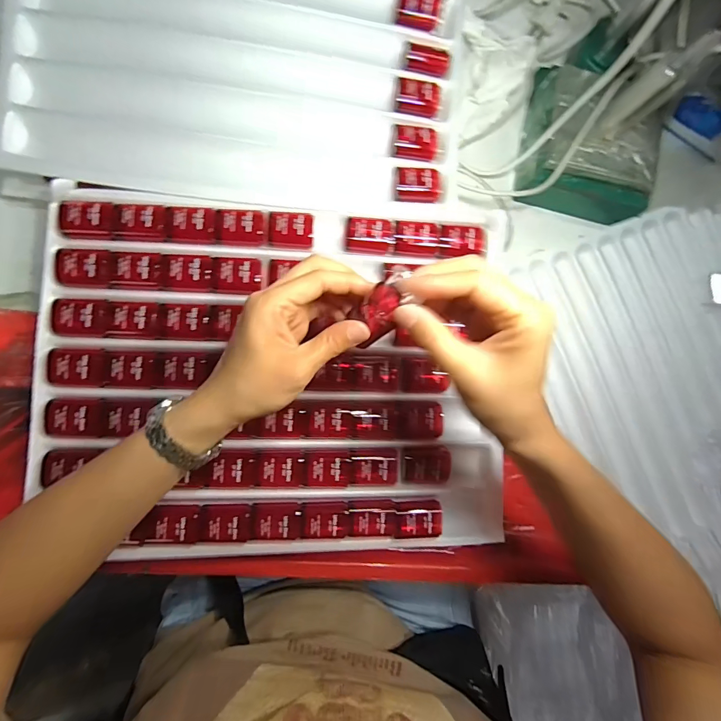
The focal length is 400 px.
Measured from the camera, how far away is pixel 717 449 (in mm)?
382

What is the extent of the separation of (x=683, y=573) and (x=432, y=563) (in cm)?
20.4

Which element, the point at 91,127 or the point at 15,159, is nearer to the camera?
the point at 15,159

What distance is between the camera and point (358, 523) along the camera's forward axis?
0.333 m

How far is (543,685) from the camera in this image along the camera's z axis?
68.1 cm

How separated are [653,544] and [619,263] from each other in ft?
0.869

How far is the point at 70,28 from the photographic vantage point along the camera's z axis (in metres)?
0.360

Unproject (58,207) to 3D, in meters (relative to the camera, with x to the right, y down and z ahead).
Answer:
(-0.249, -0.127, 0.327)

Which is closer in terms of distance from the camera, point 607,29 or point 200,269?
point 200,269

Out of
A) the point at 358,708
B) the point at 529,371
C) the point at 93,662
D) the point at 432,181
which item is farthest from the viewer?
the point at 93,662

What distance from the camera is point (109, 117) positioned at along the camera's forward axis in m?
0.396

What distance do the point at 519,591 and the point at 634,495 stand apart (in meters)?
0.381

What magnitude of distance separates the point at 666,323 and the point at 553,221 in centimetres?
15.3

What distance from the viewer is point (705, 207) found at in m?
0.417

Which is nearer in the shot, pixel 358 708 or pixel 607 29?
pixel 358 708

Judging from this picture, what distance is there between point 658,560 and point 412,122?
1.319 feet

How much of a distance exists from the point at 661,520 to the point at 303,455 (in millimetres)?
339

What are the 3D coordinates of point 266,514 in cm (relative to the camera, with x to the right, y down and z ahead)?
(-7.7, 12.7, 32.6)

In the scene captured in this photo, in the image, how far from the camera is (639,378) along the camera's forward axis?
0.388 metres

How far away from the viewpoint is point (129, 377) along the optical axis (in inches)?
12.59

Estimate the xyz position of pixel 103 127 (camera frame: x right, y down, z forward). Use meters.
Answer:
(-0.255, -0.232, 0.393)

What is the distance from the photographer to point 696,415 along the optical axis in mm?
389

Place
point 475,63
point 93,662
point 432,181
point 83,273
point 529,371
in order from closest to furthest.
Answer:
point 529,371 < point 83,273 < point 432,181 < point 475,63 < point 93,662
